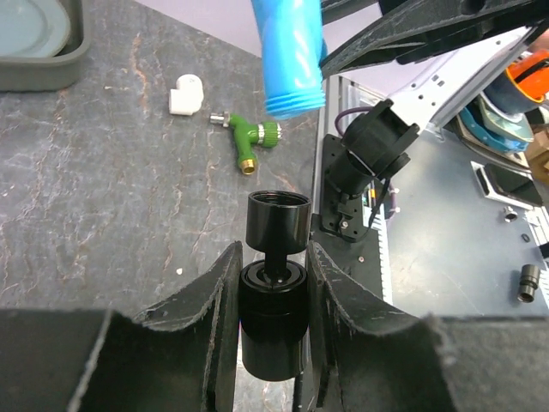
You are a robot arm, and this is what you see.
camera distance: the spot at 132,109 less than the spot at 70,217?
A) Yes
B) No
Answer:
B) No
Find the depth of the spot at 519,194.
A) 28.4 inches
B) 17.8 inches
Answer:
A) 28.4 inches
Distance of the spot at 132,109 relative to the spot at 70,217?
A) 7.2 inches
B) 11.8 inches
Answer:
A) 7.2 inches
